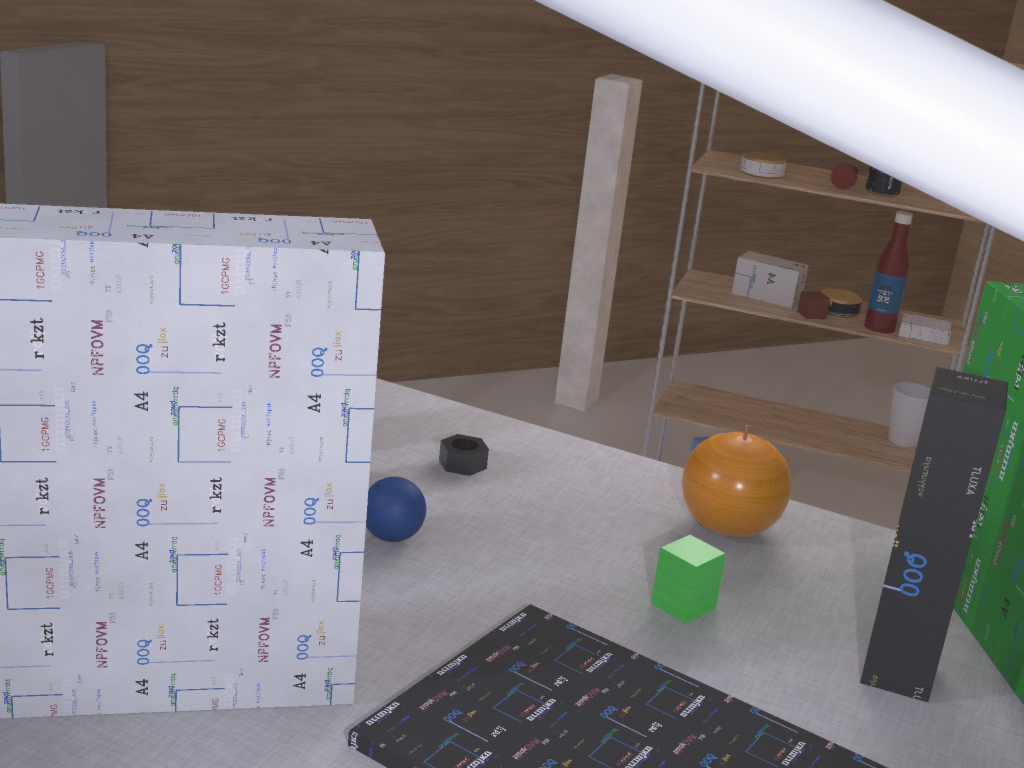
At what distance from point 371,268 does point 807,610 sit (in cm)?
40.0

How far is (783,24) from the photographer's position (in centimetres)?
36.7

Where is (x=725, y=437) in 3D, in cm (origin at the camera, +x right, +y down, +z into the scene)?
(14.8, 3.7, 93.3)

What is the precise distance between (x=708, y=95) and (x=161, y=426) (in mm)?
3103

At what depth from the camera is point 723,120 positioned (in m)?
3.614

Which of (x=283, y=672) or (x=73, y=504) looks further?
(x=283, y=672)

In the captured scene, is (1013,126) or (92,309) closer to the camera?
(1013,126)

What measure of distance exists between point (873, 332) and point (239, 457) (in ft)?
6.952

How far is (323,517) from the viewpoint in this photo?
674mm

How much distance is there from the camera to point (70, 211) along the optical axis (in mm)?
634

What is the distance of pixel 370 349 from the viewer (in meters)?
0.644

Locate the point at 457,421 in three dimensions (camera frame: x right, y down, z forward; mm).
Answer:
(-44, 30, 1078)

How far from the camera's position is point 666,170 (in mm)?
3593

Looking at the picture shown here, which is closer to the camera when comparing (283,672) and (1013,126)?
(1013,126)

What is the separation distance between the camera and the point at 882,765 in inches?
27.82

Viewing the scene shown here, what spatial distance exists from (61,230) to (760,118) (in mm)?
3252

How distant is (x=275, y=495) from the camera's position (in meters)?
0.664

